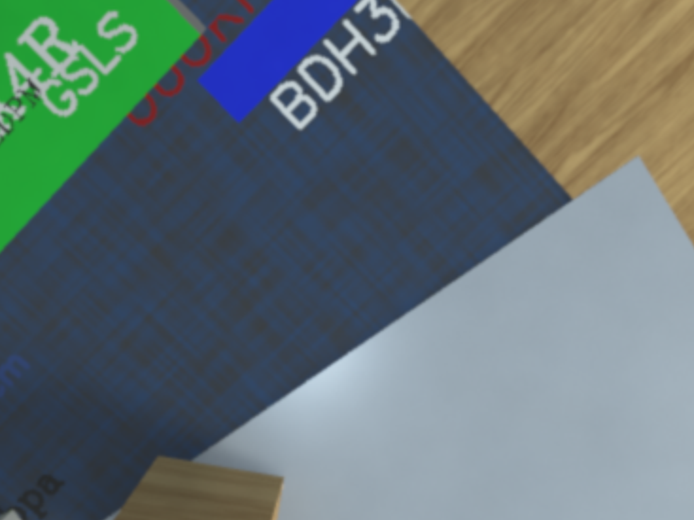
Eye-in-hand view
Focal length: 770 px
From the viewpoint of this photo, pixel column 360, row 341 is 22.5 cm away.
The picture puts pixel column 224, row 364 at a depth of 22.8 cm.
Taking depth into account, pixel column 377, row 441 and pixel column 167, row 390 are 6.4 cm apart.
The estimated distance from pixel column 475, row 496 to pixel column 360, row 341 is 6.0 cm.
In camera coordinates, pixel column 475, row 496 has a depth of 23.0 cm.
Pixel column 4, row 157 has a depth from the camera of 22.1 cm.
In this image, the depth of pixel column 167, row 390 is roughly 23.0 cm.
